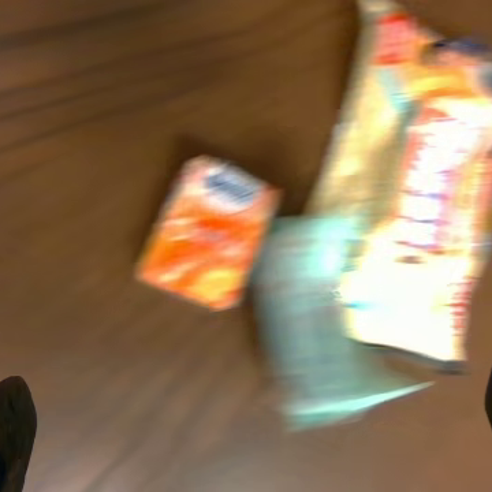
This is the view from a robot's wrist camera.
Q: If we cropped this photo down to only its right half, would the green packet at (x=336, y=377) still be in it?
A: Yes
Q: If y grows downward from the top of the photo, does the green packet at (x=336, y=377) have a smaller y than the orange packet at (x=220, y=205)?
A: No
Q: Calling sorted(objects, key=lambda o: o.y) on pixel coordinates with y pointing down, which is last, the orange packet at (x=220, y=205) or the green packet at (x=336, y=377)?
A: The green packet
